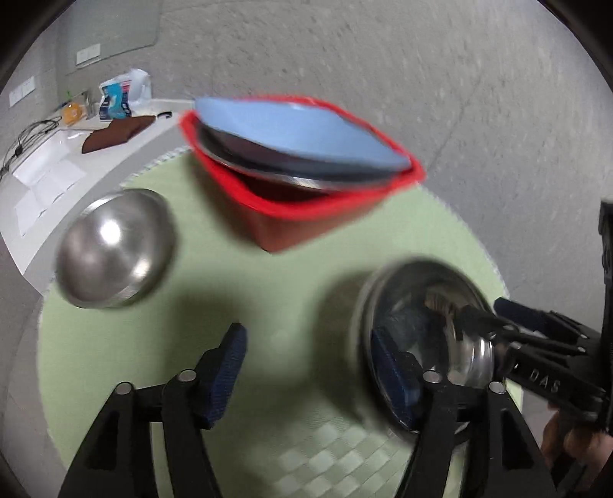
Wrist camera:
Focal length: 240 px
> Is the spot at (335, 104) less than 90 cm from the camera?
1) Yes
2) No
1
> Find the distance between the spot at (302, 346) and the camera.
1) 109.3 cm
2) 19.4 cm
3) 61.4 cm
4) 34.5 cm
2
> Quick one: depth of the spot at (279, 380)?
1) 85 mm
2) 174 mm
2
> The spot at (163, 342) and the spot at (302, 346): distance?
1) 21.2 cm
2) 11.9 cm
2
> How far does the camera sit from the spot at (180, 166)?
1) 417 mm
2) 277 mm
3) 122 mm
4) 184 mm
2
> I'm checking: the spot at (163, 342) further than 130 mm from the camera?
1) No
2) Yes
2
